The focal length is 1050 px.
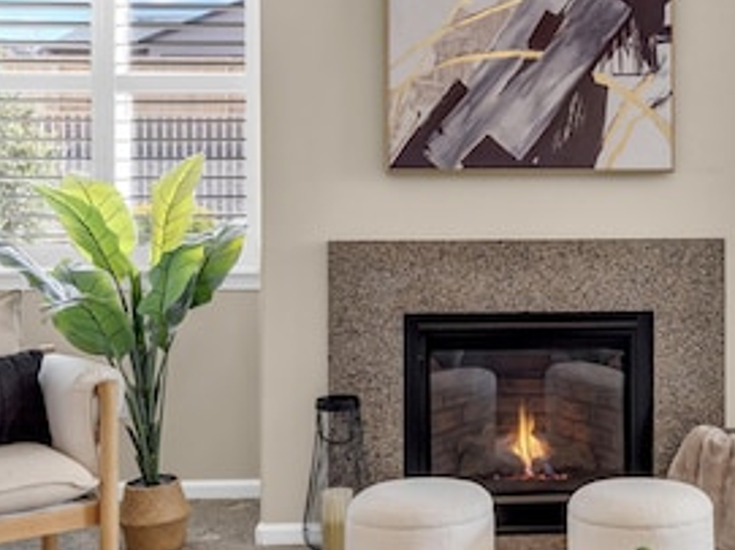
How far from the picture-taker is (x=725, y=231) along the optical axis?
3709 mm

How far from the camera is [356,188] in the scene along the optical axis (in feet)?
12.7

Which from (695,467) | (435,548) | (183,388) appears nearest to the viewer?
(435,548)

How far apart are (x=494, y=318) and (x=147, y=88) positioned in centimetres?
187

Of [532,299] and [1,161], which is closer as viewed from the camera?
[532,299]

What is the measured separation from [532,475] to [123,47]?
2482 mm

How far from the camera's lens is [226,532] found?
4.17 m

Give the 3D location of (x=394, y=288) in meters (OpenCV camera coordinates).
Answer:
(0.11, 0.05, 3.84)

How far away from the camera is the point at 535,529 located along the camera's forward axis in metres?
3.73

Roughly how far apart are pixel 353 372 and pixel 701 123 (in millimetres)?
1552

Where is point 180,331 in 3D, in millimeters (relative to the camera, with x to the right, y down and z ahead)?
(-763, 233, 4640)

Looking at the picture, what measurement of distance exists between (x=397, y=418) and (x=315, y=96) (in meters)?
1.20

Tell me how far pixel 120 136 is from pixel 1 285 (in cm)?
78

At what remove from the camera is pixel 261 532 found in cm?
397

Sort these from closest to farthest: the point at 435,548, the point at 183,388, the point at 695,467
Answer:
the point at 435,548, the point at 695,467, the point at 183,388

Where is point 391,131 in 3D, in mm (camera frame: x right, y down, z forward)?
(93, -517, 3793)

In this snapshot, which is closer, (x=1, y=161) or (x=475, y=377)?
(x=475, y=377)

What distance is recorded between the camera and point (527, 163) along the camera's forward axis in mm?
3747

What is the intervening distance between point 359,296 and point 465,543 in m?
1.19

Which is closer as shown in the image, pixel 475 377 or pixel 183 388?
pixel 475 377

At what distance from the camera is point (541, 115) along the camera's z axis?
3.72 meters

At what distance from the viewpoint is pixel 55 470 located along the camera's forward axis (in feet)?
11.0

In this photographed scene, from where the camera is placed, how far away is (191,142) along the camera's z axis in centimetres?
464
